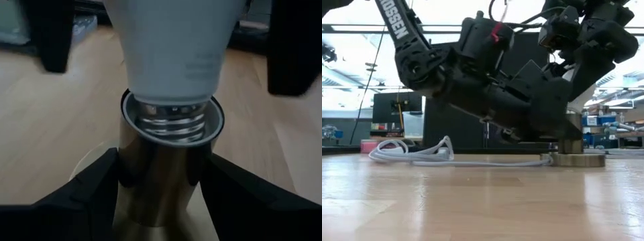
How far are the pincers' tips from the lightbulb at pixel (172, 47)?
About 61 mm.

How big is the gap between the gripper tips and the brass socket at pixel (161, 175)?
I estimate 23 mm.

